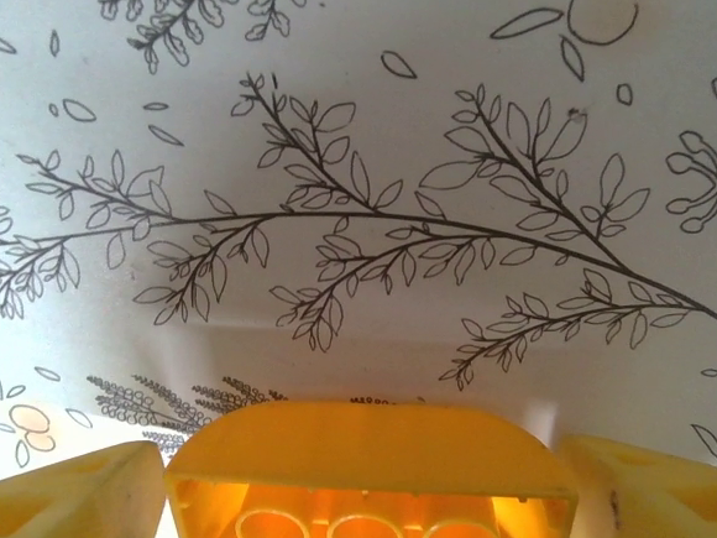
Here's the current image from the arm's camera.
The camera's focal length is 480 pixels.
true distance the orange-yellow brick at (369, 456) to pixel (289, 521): 2.1 cm
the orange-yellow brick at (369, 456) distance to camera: 7.6 cm
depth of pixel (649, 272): 7.9 cm
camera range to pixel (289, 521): 8.3 cm
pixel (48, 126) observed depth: 7.7 cm
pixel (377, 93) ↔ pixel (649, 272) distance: 5.3 cm
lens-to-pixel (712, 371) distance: 8.6 cm
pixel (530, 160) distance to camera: 7.3 cm
